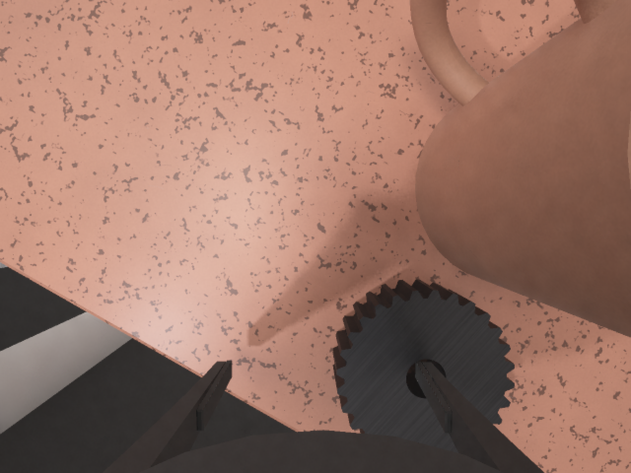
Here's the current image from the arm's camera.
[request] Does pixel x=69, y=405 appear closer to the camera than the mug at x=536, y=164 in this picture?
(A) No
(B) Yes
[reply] A
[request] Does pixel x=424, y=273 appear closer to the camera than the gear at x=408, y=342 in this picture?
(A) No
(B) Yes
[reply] A
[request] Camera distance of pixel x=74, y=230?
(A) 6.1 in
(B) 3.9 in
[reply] A
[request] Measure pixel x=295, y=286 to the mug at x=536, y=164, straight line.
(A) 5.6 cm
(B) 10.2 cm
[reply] B
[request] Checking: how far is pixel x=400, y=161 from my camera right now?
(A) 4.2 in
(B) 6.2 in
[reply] B
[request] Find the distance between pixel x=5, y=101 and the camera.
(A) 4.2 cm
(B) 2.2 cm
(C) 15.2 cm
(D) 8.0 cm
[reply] C
